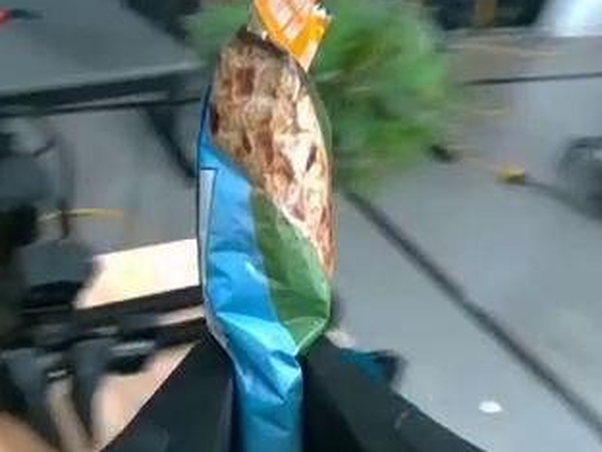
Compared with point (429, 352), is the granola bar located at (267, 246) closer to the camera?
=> Yes.
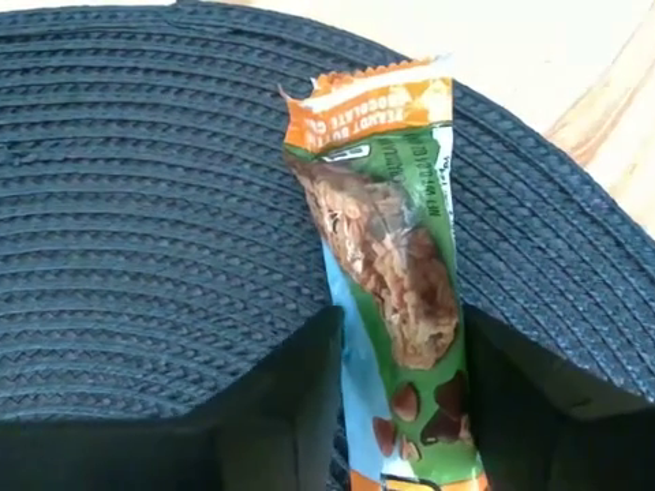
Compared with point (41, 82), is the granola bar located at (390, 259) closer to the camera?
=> Yes.
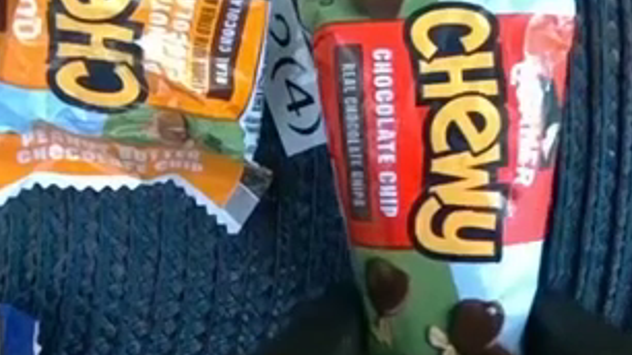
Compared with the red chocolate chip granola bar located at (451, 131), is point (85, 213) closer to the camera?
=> No.
